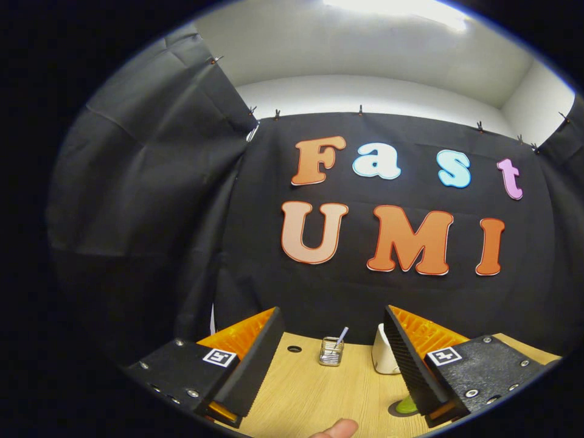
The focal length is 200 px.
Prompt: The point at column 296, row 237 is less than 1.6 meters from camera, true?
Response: Yep.

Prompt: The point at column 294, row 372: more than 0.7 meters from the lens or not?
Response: Nope.

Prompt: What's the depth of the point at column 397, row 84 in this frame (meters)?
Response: 1.358 meters.

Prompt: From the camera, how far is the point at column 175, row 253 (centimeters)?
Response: 76.1 centimeters.

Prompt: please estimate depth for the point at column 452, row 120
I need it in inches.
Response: 41.2 inches.

